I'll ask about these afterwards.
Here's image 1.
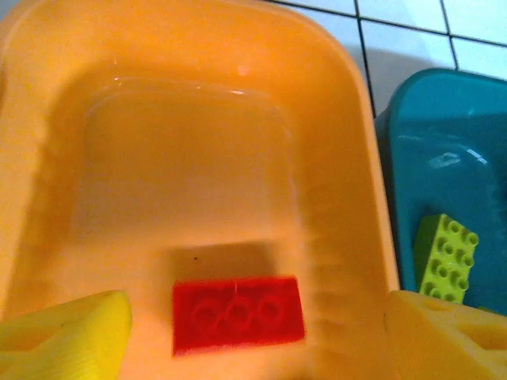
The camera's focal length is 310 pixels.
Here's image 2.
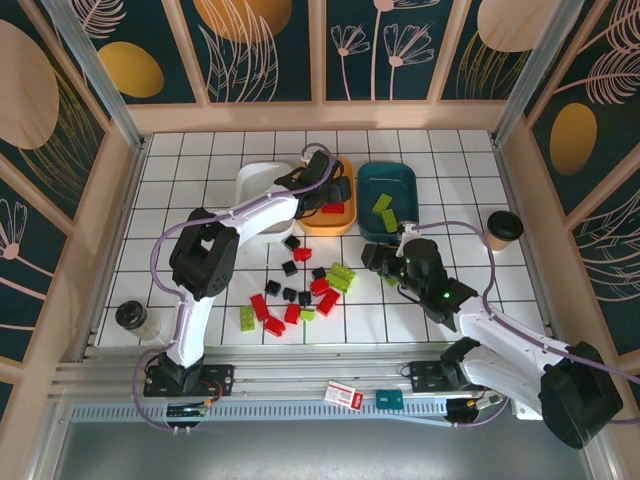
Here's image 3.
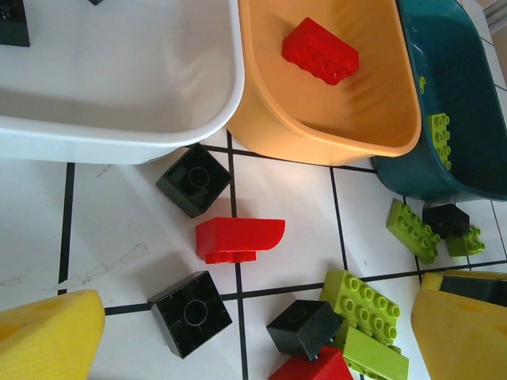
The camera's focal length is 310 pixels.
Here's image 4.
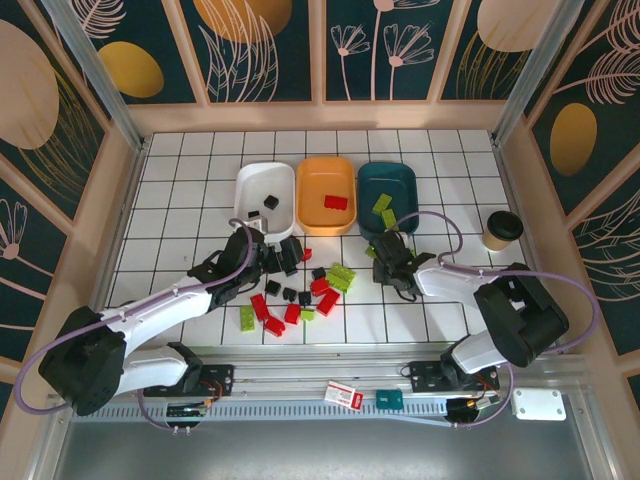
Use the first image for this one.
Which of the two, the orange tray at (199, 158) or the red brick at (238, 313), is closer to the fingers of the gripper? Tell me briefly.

The red brick.

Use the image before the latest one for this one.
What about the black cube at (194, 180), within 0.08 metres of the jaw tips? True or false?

false

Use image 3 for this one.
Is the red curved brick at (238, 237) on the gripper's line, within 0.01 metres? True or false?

false

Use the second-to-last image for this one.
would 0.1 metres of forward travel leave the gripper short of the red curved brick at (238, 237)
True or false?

false

